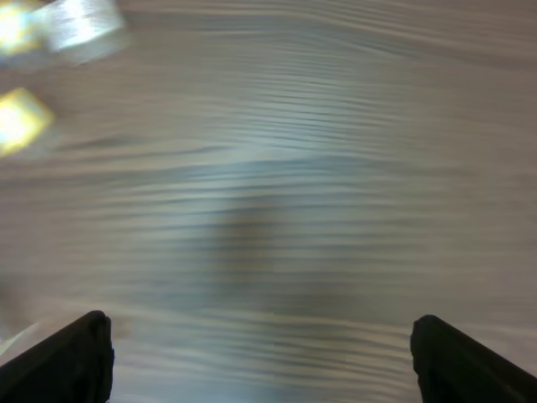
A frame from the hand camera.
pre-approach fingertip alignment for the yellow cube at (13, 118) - left: 16.7 cm and up: 2.3 cm
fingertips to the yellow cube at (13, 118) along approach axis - 16.0 cm
